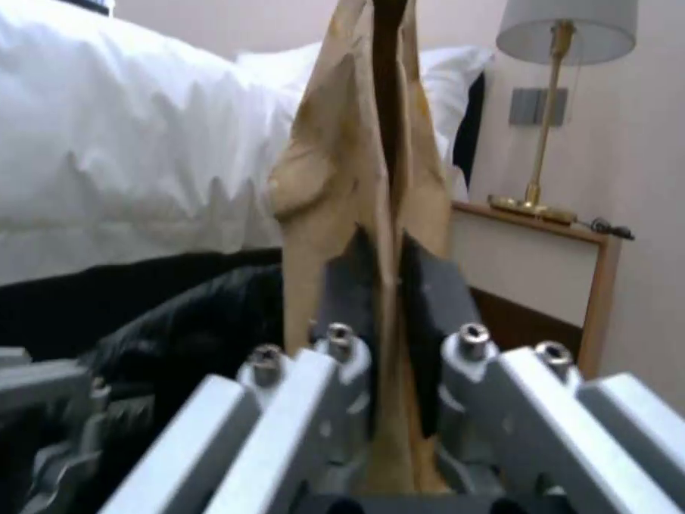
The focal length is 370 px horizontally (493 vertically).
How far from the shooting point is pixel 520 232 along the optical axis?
89.2 centimetres

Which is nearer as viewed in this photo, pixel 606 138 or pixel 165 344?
pixel 165 344

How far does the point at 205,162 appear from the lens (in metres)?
0.512

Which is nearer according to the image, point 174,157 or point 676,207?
point 174,157

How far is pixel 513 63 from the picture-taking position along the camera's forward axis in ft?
4.173

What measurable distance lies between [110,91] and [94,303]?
7.86 inches

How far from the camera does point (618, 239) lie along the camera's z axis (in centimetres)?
93.0

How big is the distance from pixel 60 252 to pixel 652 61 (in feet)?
4.654

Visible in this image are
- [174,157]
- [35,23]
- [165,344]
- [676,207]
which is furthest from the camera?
[676,207]

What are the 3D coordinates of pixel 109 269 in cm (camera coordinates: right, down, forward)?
(-29.5, 1.2, 46.7)

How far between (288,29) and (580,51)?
3.814 feet

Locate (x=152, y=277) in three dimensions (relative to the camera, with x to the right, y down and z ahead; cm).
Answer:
(-26.8, 2.2, 52.0)

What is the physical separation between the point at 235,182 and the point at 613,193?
3.698ft

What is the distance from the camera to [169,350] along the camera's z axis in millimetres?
177

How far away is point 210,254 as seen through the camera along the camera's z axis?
0.570 m

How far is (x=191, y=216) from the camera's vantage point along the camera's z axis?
510mm

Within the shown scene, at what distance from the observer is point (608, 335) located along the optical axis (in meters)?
1.097
